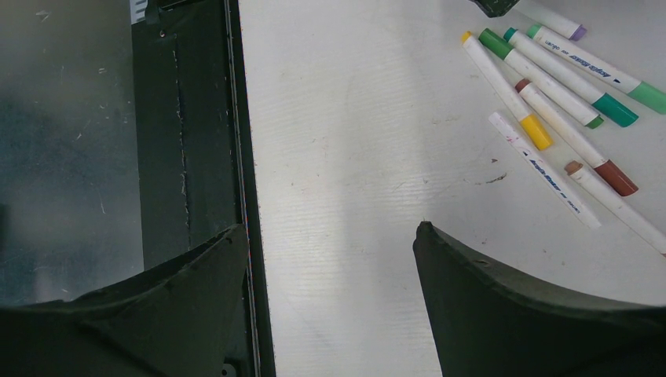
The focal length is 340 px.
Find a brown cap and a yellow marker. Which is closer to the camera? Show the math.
Brown cap: at (609, 172), depth ≈ 26.5 cm
Yellow marker: at (473, 46), depth ≈ 30.0 cm
Comparison: 26.5 < 30.0
Closer: brown cap
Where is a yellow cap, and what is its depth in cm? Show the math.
Location: (530, 123)
Edge pixels: (526, 117), (547, 147)
Size in the image = √((547 − 526)² + (147 − 117)²) = 37 px
Real size ≈ 3.0 cm
Distance from the camera = focal length × real size / size in the image = 340 × 3.0 / 37 = 27.6 cm
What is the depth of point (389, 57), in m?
0.327
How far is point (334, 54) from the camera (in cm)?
34.4
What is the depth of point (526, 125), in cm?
28.4
